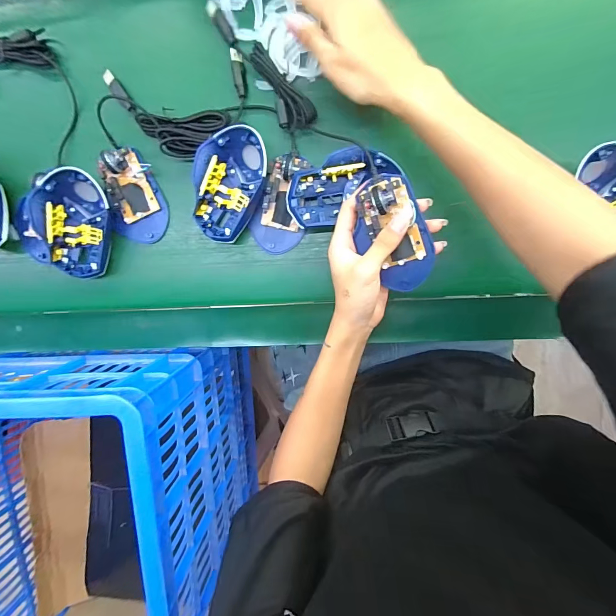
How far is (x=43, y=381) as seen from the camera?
0.367 meters

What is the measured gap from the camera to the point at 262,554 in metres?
0.284

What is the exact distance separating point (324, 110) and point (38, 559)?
3.144 ft

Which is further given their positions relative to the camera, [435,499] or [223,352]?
[223,352]

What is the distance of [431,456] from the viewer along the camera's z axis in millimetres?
361

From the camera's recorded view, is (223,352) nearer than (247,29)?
No

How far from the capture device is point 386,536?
0.926 ft

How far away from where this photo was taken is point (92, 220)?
38.3 centimetres

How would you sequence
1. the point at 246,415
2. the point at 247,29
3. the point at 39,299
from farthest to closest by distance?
the point at 246,415 > the point at 39,299 > the point at 247,29

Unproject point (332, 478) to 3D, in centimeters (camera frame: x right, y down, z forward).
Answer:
(3.0, 20.9, 40.4)

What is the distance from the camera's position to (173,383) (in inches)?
14.69

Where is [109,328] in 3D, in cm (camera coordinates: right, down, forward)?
(-25.4, 2.7, 42.1)

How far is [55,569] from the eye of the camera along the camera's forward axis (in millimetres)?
687

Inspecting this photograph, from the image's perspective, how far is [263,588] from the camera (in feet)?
0.878

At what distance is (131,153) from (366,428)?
0.433 m

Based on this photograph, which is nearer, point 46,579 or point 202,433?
point 202,433

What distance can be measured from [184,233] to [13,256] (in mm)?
222

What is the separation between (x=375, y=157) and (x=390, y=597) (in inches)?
14.48

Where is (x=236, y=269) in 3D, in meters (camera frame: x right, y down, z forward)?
(-0.087, -0.047, 0.401)

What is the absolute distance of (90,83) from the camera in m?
0.404

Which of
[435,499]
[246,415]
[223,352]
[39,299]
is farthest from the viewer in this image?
[246,415]

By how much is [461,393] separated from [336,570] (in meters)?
0.255

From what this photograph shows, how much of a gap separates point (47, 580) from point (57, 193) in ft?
2.594
